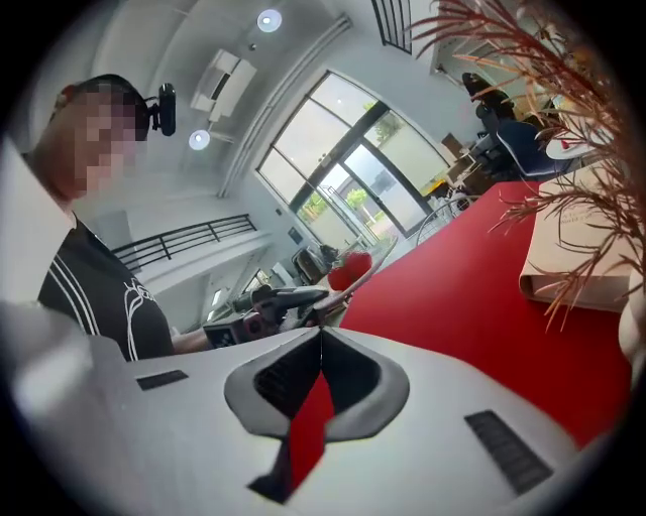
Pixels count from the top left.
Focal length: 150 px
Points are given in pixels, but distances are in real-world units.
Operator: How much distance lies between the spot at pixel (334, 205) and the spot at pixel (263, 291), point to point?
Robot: 3.835 meters
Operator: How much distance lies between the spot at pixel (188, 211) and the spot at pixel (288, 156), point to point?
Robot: 3.269 meters
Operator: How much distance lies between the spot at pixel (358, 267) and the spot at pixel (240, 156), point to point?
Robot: 5.212 meters
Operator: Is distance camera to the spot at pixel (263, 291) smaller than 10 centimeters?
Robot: No
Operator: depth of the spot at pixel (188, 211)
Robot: 3.404 meters
